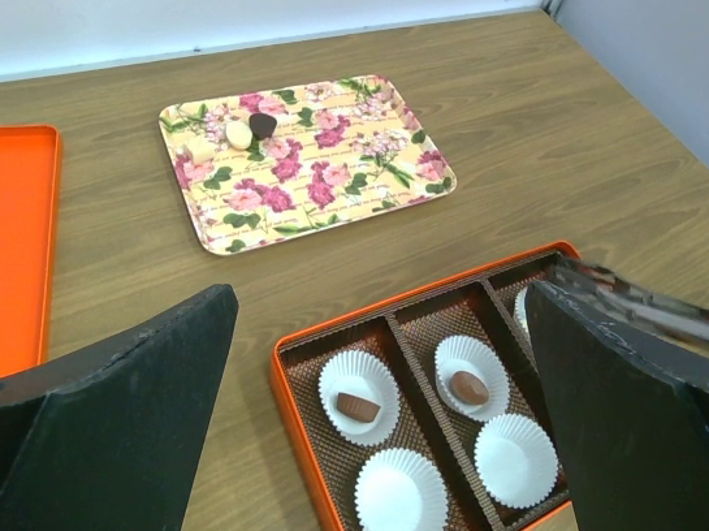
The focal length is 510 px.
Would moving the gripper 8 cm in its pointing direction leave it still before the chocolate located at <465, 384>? Yes.
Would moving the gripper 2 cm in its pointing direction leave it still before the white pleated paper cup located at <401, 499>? No.
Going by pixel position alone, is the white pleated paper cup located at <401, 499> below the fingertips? Yes.
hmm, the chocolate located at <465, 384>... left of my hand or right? Going by the photo, right.
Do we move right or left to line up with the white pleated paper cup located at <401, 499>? Right.
